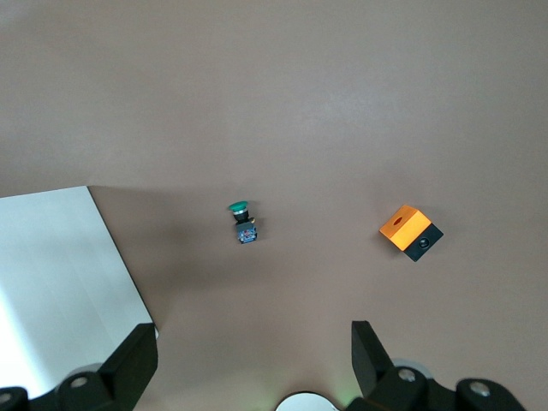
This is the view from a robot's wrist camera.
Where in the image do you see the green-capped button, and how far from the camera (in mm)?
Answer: (242,222), 650 mm
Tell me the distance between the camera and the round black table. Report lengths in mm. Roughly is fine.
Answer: There isn't a round black table in this view.
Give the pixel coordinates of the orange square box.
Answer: (410,232)
